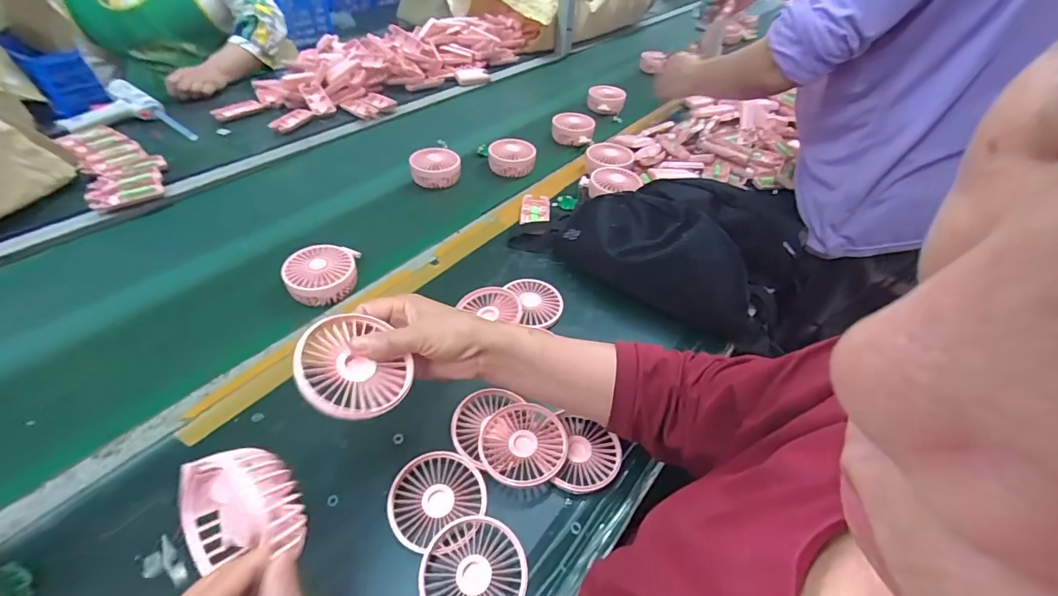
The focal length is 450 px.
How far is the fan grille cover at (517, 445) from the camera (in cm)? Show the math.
Edge pixels: (478, 444), (568, 444)
True size: about 9.3 cm
Apparent size = 568 - 478 = 90 px
Distance from the camera = focal length * true size / apparent size = 450 * 9.3 / 90 = 46.5 cm
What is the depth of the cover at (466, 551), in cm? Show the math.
Edge pixels: (419, 566), (528, 566)
True size: about 9.2 cm
Apparent size = 528 - 419 = 109 px
Distance from the camera = focal length * true size / apparent size = 450 * 9.2 / 109 = 38.0 cm
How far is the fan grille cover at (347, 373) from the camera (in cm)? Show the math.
Edge pixels: (293, 366), (414, 366)
True size: about 9.6 cm
Apparent size = 414 - 293 = 121 px
Distance from the camera = focal length * true size / apparent size = 450 * 9.6 / 121 = 35.7 cm
